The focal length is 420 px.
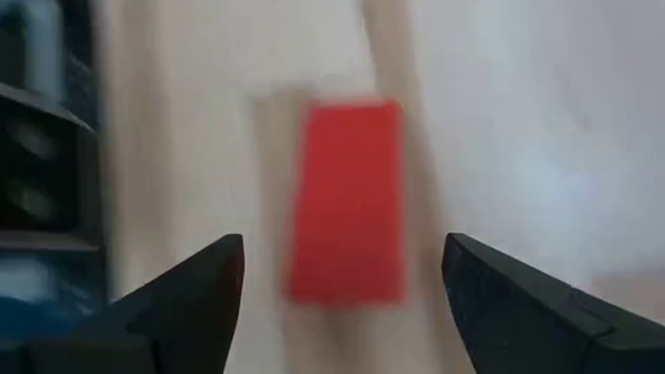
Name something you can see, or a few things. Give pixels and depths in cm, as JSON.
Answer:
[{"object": "red block", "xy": [346, 198], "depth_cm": 12.3}]

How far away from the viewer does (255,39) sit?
156 millimetres

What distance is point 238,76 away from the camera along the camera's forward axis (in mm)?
155

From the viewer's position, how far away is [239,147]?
0.492 ft

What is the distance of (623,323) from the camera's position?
66mm

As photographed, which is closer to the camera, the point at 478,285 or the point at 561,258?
the point at 478,285

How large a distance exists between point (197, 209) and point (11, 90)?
2.67 inches

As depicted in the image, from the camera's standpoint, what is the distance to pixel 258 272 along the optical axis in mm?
142

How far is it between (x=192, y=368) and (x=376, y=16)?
0.12 meters

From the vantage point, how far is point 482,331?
0.09m

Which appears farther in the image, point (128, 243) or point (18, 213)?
point (128, 243)

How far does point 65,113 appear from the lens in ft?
0.45

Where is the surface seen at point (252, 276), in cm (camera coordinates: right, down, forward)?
(-2.7, 3.0, 14.2)

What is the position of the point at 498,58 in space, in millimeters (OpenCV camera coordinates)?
(52, -41, 138)

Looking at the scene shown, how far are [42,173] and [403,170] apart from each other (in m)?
0.11

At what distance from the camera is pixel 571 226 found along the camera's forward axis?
0.13 metres

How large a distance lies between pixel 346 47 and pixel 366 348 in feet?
0.33
